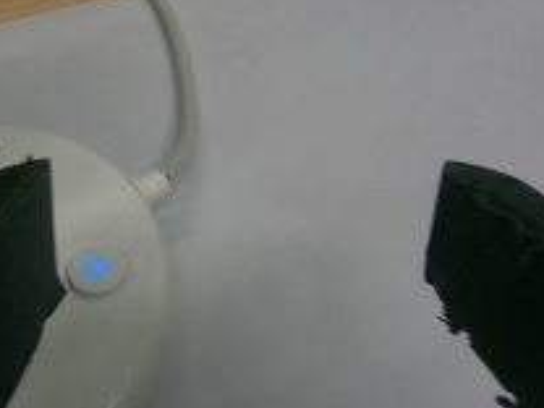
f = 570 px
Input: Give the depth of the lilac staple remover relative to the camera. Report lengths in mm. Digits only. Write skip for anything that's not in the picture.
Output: skip
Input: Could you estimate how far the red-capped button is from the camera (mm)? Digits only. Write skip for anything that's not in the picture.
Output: skip
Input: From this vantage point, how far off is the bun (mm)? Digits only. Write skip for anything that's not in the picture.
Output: skip
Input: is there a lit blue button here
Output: yes
